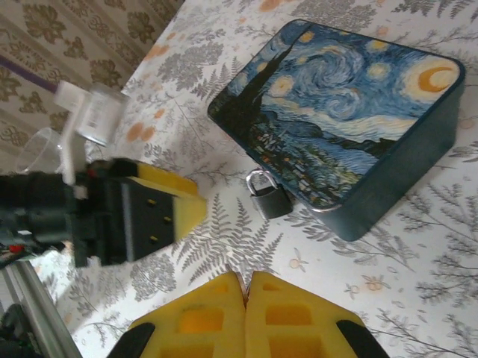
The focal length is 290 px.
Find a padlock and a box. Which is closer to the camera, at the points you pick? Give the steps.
Padlock: at (271, 201), depth ≈ 26.3 cm
Box: at (347, 115), depth ≈ 20.1 cm
Comparison: 20.1 < 26.3
Closer: box
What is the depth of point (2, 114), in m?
0.54
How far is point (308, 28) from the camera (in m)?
0.26
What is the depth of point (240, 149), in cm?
34.7
